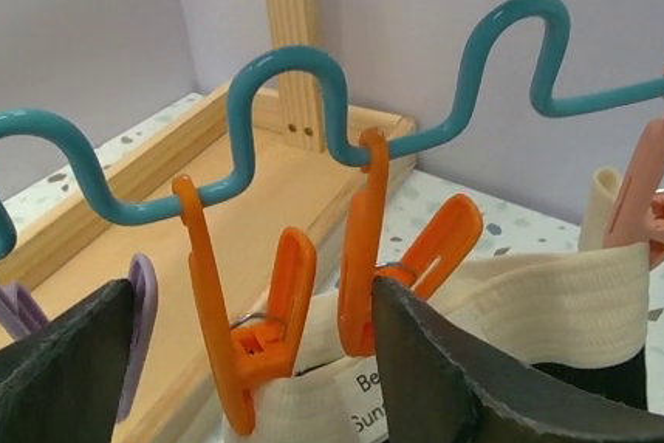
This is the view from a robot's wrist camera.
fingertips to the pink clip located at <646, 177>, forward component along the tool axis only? about 0.032 m
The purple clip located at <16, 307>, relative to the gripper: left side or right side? left
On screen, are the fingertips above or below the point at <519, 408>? above
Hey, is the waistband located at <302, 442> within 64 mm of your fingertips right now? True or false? true
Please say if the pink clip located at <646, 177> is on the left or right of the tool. right
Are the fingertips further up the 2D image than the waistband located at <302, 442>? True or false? true
